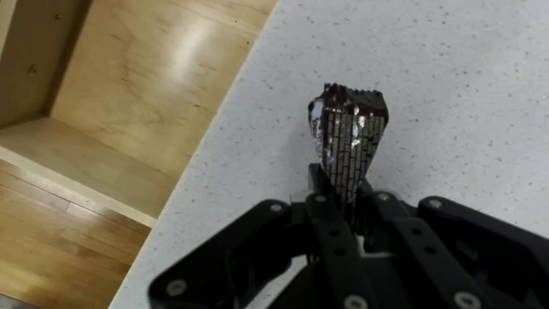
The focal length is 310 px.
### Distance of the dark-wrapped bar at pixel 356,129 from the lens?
about 13.0 cm

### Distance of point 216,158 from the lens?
about 23.9 cm

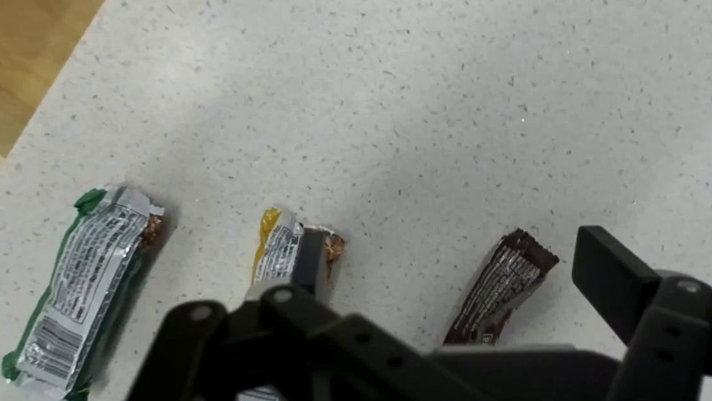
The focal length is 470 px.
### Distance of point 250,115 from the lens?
about 25.1 cm

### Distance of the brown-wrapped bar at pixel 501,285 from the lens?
about 25.0 cm

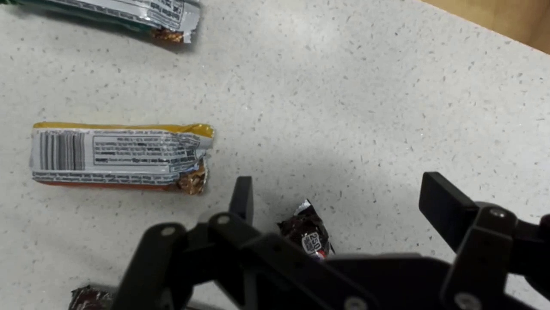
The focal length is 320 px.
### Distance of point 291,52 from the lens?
about 20.9 cm

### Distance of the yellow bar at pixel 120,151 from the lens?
about 19.5 cm

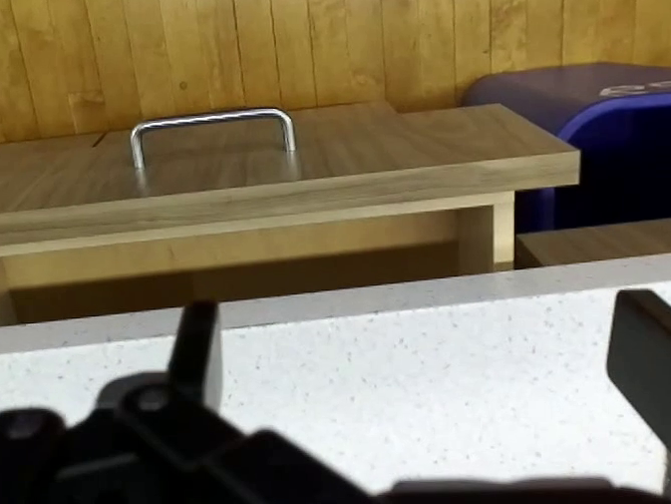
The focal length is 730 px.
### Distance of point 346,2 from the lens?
about 114.2 cm

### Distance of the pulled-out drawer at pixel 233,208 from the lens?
about 42.0 cm

